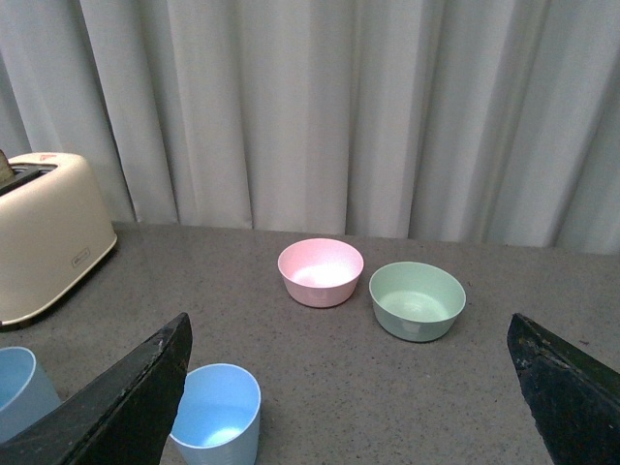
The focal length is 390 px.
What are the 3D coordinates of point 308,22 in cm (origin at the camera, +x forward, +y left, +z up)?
(51.5, 0.3, 28.8)

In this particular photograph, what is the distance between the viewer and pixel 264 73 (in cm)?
57.5

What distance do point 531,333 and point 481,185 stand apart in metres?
0.602

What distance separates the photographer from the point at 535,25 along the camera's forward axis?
531 millimetres

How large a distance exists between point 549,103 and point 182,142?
581 mm

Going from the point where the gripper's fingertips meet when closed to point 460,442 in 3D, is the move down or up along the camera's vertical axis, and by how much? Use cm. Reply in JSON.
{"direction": "down", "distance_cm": 16.9}

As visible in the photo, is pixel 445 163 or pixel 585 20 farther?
pixel 445 163

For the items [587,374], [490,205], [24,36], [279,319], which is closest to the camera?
[587,374]

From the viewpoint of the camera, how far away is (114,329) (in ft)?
1.613

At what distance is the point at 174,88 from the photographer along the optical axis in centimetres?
60.3

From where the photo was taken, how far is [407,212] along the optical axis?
0.670 metres

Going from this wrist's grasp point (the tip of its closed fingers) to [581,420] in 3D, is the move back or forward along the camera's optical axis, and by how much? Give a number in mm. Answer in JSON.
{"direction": "back", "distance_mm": 25}

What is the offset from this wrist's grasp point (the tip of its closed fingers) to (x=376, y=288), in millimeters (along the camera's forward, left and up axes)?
(411, -79, -45)

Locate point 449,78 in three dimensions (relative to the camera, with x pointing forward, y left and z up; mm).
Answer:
(576, -209, 238)

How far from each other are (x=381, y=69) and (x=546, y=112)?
26.3cm

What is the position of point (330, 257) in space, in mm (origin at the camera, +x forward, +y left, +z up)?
(595, -31, -31)

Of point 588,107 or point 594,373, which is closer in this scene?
point 594,373

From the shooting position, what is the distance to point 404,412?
0.385 meters

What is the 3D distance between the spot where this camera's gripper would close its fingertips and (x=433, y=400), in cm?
35.1

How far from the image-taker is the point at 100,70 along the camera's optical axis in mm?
563

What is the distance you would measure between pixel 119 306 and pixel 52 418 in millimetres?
521

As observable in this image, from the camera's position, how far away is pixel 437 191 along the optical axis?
67.0 centimetres

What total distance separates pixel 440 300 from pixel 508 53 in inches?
13.85

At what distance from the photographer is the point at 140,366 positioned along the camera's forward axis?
77 millimetres

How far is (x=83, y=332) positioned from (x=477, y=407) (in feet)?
1.548

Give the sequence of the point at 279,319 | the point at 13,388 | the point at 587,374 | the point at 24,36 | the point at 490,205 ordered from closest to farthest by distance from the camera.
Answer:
the point at 587,374
the point at 13,388
the point at 279,319
the point at 24,36
the point at 490,205
